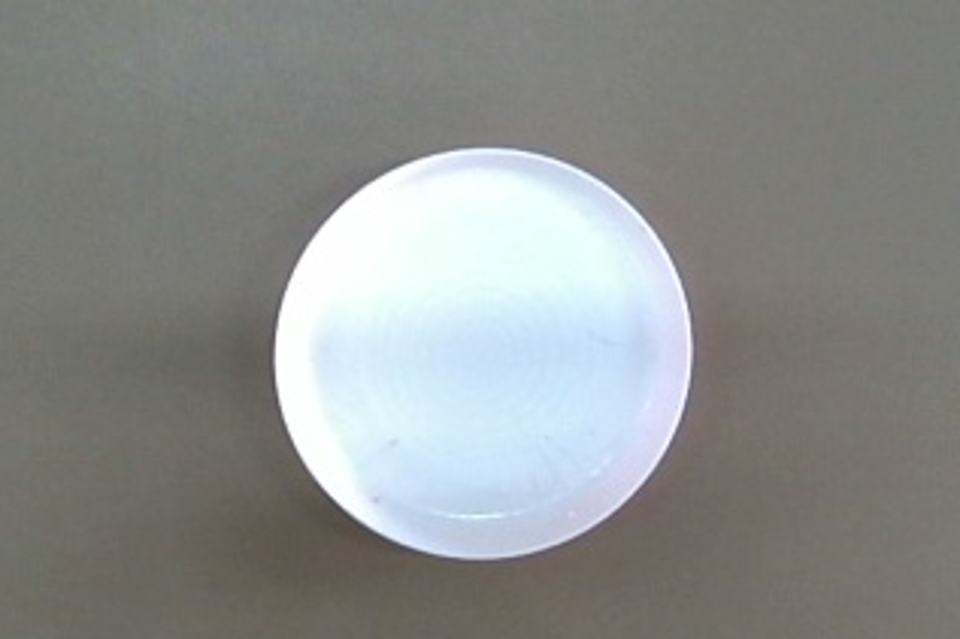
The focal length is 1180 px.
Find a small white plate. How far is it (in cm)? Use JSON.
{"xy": [483, 313], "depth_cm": 53.1}
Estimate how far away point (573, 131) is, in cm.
51.8
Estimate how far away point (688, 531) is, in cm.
56.0
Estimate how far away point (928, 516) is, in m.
0.565
